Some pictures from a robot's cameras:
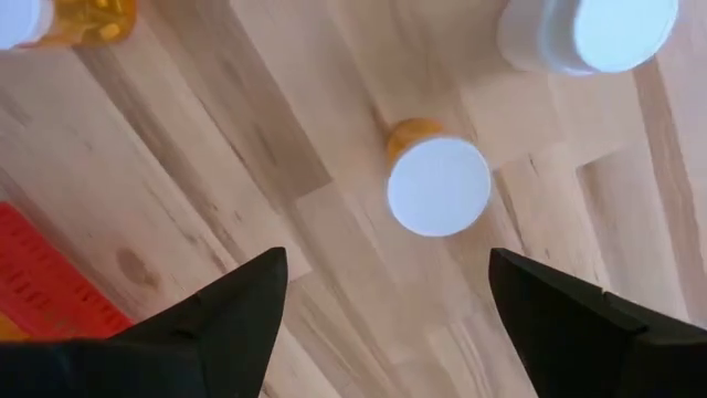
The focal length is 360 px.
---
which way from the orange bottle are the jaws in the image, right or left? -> right
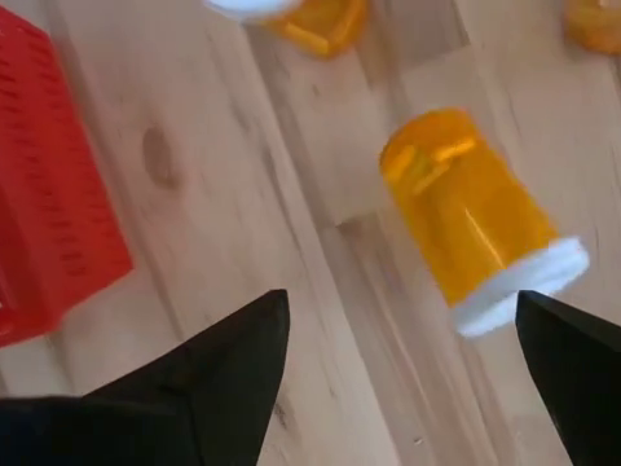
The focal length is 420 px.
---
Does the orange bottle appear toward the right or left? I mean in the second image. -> right
